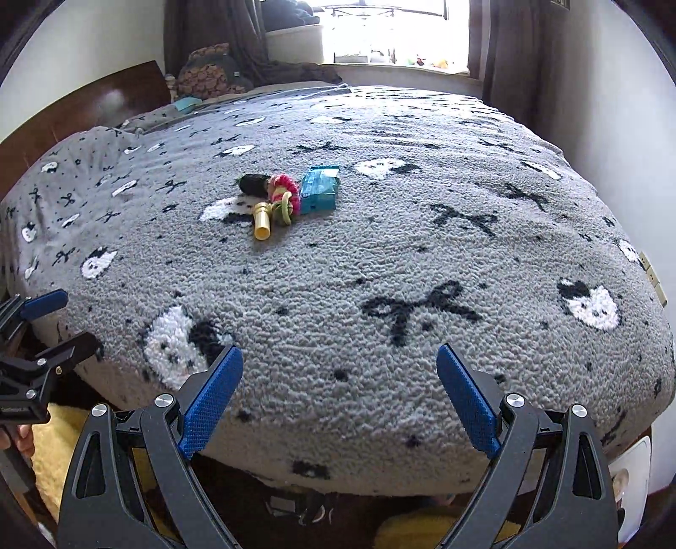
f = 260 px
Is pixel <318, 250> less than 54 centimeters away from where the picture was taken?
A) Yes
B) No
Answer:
A) Yes
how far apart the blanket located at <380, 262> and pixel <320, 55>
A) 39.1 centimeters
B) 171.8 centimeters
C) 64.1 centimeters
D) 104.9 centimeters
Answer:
B) 171.8 centimeters
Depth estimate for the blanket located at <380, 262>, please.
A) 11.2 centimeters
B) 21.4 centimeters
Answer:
B) 21.4 centimeters
